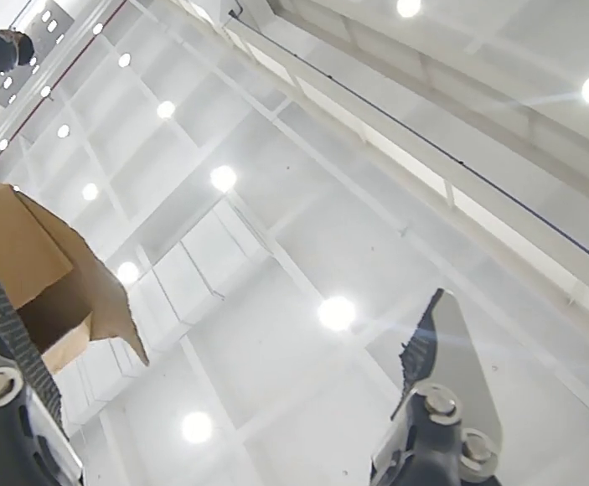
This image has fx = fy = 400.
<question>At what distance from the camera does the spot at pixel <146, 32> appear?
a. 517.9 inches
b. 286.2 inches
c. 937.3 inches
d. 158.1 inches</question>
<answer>b.</answer>
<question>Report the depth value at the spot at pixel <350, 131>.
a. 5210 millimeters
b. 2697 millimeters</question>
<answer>a.</answer>
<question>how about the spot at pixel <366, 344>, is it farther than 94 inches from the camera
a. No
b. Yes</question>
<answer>b.</answer>
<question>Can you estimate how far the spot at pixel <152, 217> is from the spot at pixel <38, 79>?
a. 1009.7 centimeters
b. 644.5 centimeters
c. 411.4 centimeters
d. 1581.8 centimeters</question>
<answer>c.</answer>
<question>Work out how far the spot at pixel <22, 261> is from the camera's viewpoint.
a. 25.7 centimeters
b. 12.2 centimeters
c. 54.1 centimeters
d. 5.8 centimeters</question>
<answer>b.</answer>
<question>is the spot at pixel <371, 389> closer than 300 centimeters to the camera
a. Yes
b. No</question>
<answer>b.</answer>
